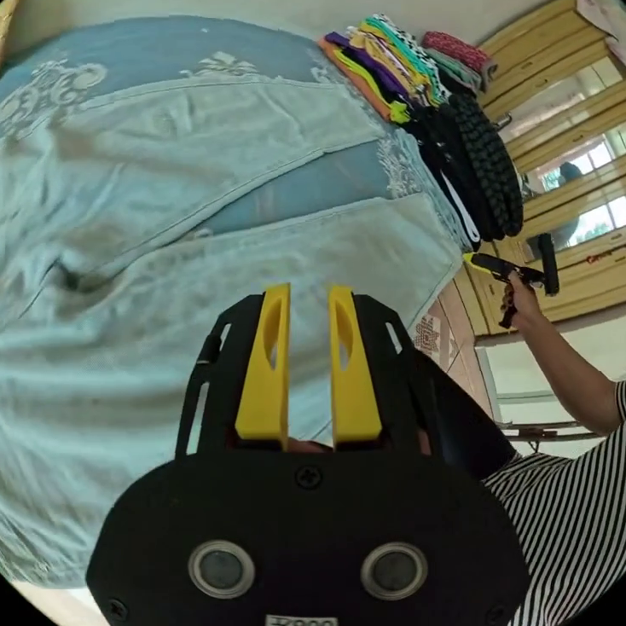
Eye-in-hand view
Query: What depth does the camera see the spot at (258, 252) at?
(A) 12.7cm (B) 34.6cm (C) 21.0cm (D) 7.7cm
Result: B
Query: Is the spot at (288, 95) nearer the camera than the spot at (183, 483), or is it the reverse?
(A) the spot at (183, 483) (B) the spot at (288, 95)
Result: A
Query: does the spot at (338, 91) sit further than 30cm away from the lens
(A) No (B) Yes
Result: B
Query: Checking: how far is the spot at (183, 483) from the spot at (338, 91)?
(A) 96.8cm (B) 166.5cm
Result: A
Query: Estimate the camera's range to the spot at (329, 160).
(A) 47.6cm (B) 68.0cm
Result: A
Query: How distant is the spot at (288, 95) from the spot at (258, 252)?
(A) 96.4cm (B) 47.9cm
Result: B
